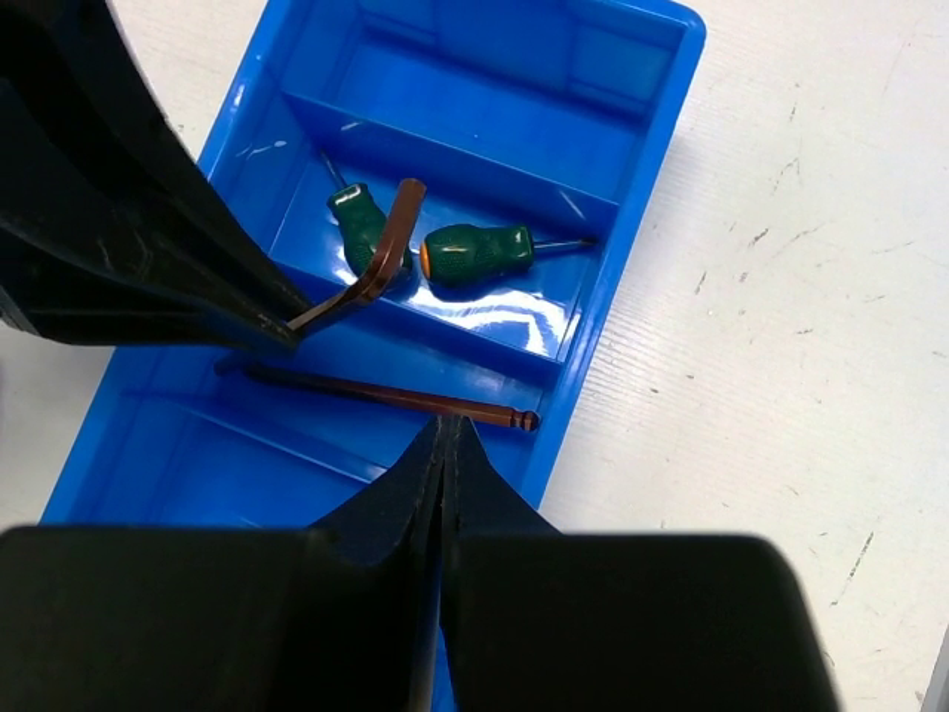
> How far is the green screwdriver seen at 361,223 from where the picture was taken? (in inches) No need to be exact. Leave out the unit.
12
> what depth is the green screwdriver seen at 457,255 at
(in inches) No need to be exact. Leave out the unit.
12
